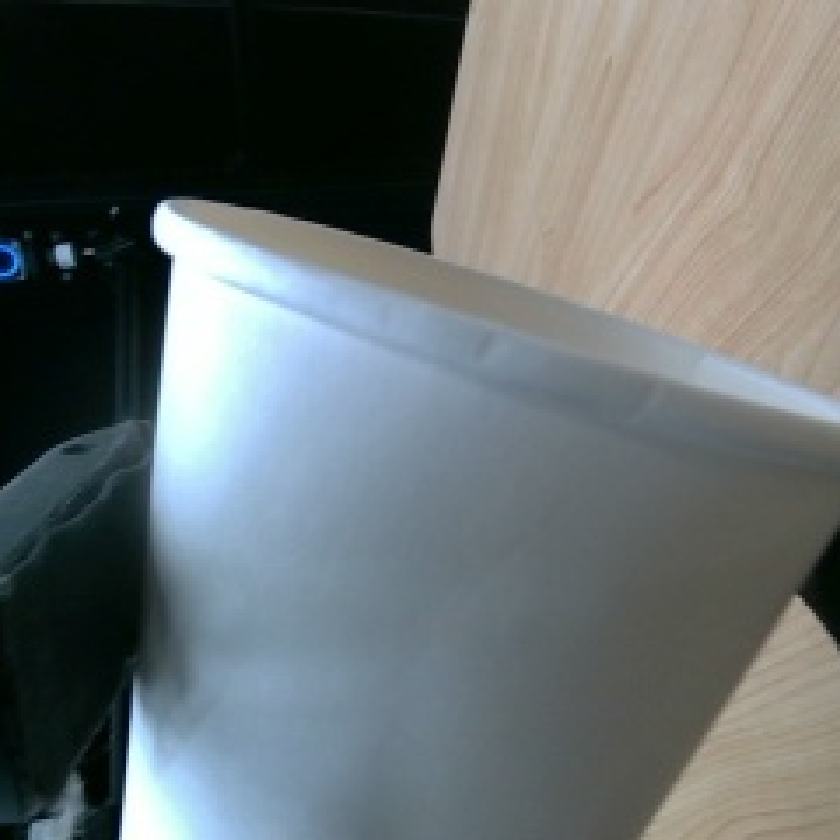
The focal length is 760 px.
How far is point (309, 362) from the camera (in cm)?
5.9
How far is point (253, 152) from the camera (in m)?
1.392
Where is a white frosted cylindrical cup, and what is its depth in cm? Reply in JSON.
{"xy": [502, 502], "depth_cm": 5.8}
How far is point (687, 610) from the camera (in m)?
0.063
